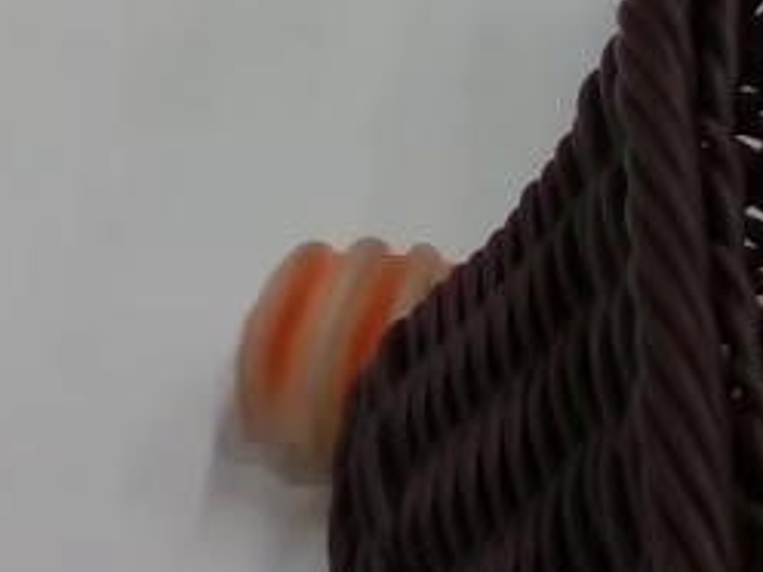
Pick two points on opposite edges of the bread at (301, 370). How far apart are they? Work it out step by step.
Real span: about 6.5 cm
Endpoints: (256, 445), (380, 240)
Span in the image = sqrt((380 - 256)^2 + (445 - 240)^2) = 240 px
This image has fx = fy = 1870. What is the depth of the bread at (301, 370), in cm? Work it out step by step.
Depth = focal length * real span / span in the image = 1870 * 6.5 / 240 = 50.6 cm
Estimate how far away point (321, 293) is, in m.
0.479
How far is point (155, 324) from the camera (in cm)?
53.4
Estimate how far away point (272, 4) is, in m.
0.632
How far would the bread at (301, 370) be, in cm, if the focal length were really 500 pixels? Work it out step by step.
Depth = focal length * real span / span in the image = 500 * 6.5 / 240 = 13.5 cm
